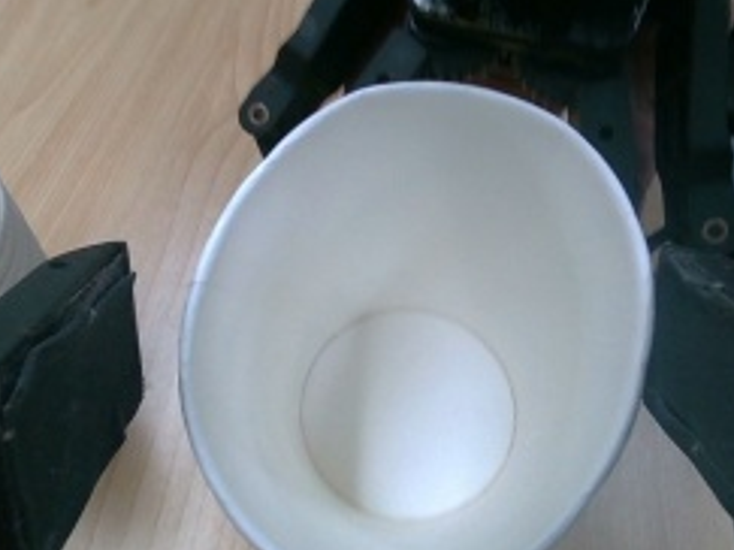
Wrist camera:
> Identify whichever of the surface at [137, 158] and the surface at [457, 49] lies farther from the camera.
the surface at [137, 158]
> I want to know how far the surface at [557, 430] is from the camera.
around 4.6 inches
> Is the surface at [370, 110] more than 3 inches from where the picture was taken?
yes
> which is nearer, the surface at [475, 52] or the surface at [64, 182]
the surface at [475, 52]
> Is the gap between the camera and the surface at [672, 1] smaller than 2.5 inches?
no
